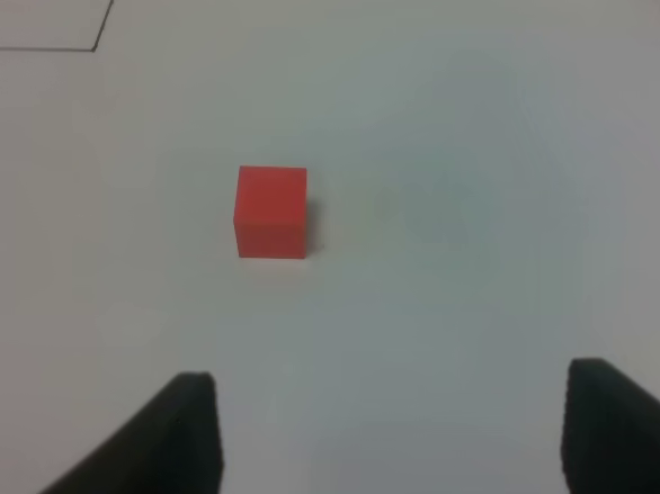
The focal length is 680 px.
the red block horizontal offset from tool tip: left: 1.9 in
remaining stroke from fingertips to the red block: 10.2 in
